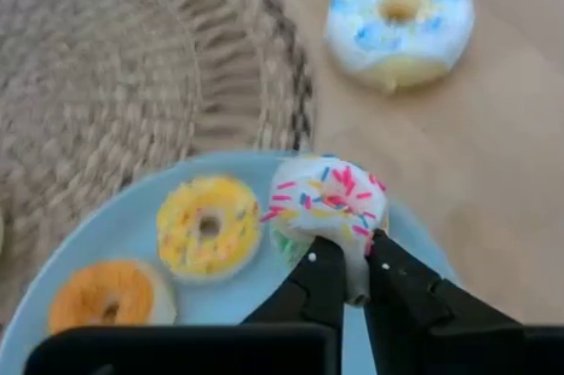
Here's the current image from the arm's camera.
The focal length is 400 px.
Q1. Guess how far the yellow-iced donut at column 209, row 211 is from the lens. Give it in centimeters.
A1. It's 17.9 cm away.

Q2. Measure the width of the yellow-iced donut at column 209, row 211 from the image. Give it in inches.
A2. Maybe 1.9 in.

